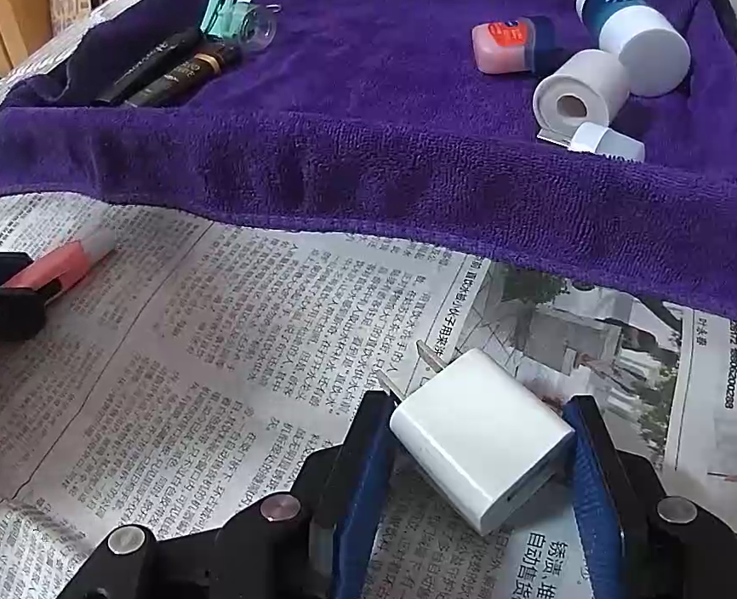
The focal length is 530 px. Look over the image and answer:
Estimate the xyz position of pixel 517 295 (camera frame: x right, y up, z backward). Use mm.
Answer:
(42, 1, -146)

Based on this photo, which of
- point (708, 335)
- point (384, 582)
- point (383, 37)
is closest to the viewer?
point (384, 582)

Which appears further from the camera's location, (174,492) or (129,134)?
(129,134)

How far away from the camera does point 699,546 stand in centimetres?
6.0

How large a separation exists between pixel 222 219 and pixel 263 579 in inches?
5.42

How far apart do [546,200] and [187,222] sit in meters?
0.128

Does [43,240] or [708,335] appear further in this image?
[43,240]

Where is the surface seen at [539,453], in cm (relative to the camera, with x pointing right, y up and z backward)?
(3.2, -3.0, -9.4)

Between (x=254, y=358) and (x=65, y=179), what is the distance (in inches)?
5.74

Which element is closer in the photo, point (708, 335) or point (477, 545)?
point (477, 545)

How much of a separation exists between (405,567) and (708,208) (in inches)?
4.50

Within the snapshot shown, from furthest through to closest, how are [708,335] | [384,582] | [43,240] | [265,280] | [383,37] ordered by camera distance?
[383,37], [43,240], [265,280], [708,335], [384,582]

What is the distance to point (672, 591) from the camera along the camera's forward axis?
0.189 ft

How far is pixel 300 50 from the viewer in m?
0.252

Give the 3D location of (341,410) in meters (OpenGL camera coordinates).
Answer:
(-0.007, -0.028, -0.132)

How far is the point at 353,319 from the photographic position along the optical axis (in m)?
0.149

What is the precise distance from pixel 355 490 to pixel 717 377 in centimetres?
10.1

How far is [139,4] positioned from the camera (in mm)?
273

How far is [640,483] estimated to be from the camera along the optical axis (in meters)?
0.080

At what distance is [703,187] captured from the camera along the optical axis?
0.364 feet

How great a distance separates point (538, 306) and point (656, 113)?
4.55 inches

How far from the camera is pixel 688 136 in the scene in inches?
6.76

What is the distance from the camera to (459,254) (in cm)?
15.8
